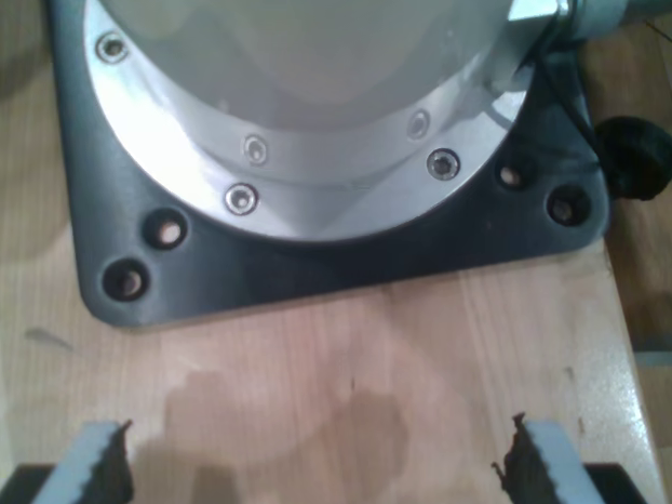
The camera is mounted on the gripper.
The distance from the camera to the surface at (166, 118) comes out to 17.2cm.
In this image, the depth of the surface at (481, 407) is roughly 17.6cm.
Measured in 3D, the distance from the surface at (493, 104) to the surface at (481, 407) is 8.0cm.
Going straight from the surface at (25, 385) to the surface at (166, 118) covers 8.0cm.
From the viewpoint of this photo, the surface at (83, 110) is 18.2cm away.
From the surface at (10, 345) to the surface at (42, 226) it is 3.3cm.
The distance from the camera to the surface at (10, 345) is 17.8cm.
